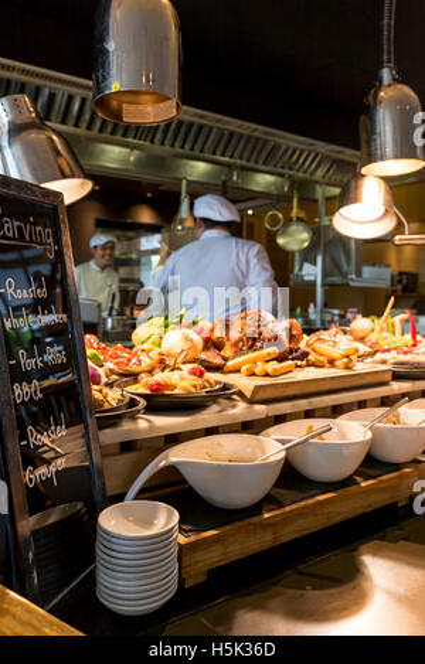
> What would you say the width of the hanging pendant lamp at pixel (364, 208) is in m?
approximately 0.21 meters
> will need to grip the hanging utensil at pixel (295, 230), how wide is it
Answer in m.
approximately 0.17 meters
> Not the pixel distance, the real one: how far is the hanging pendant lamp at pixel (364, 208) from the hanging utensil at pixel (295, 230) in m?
approximately 1.76 meters
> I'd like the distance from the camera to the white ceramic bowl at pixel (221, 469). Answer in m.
approximately 1.40 meters
